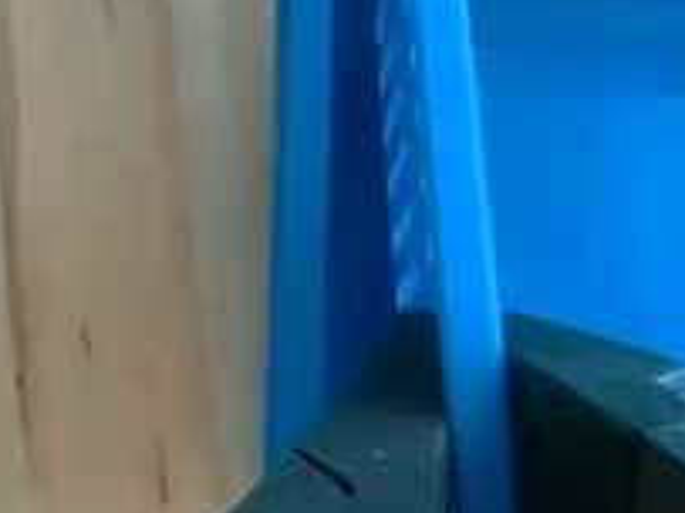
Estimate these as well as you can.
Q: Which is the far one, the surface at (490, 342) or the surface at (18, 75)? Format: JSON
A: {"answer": "surface at (18, 75)"}
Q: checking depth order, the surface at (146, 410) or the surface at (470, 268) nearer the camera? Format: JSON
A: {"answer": "surface at (470, 268)"}
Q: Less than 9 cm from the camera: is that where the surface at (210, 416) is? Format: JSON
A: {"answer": false}
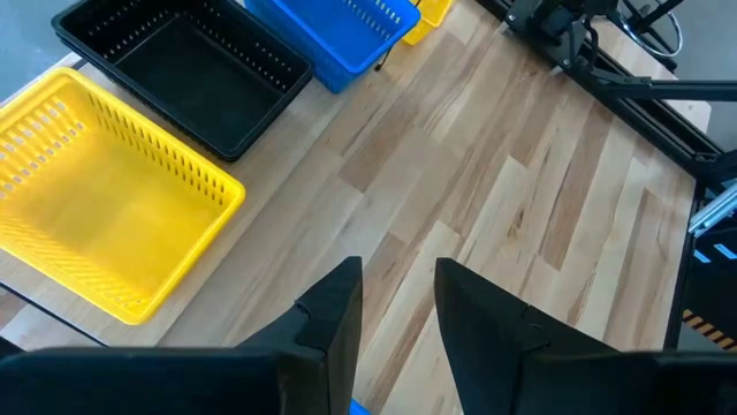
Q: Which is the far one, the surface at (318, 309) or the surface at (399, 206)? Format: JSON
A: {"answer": "surface at (399, 206)"}
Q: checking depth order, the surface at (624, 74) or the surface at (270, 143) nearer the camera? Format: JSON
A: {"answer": "surface at (270, 143)"}
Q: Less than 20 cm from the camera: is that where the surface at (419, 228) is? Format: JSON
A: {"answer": false}
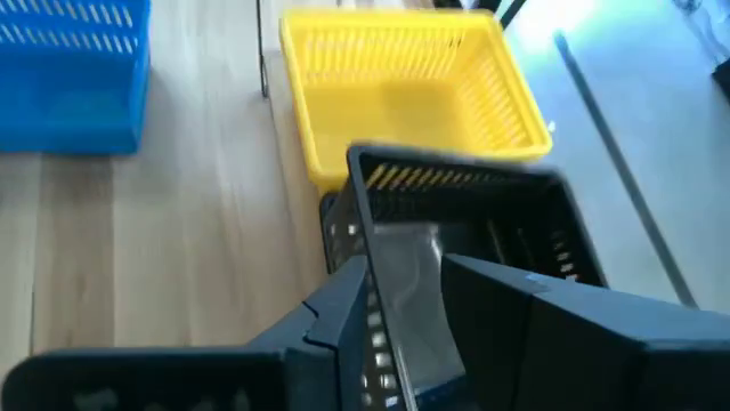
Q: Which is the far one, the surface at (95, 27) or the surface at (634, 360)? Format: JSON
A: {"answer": "surface at (95, 27)"}
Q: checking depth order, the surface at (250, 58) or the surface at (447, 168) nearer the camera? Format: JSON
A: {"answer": "surface at (447, 168)"}
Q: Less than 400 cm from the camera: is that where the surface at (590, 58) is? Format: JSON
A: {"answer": true}
